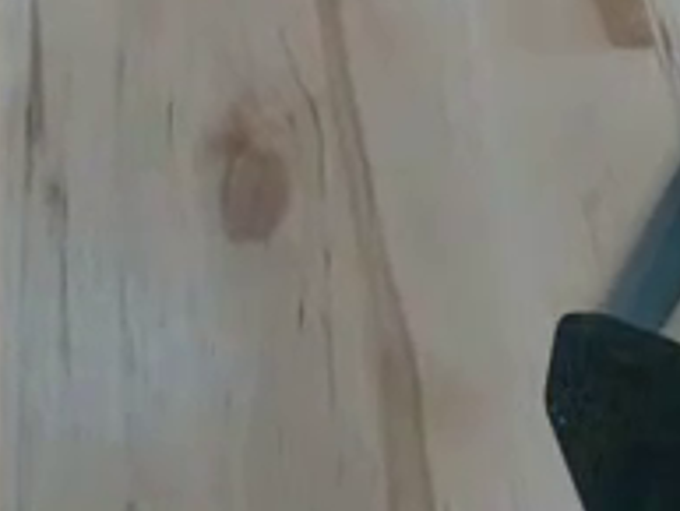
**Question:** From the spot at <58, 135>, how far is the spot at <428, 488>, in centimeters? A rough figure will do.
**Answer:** approx. 12cm

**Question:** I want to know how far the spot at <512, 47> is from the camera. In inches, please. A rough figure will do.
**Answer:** approx. 13in

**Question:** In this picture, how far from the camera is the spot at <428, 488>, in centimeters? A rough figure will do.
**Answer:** approx. 27cm

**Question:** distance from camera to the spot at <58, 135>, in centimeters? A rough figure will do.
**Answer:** approx. 29cm

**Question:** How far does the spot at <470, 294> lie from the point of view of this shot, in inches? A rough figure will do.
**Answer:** approx. 12in

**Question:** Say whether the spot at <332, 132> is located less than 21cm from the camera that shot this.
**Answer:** no

